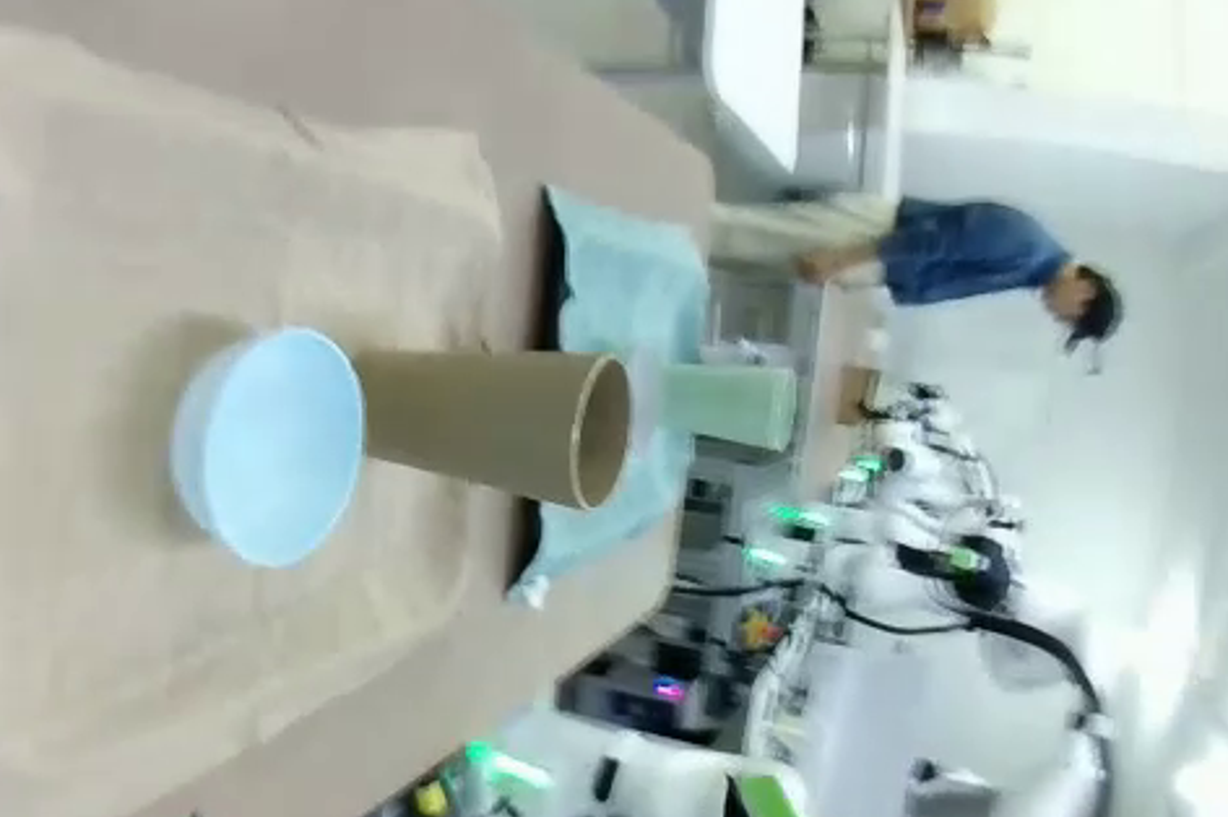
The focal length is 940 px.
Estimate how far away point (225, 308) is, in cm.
45.1
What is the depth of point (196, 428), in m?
0.400
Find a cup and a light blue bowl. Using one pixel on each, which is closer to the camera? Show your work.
Cup: pixel (526, 425), depth ≈ 48.2 cm
Light blue bowl: pixel (266, 438), depth ≈ 43.3 cm
Compare the depths: 43.3 < 48.2
Closer to the camera: light blue bowl
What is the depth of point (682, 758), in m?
1.123
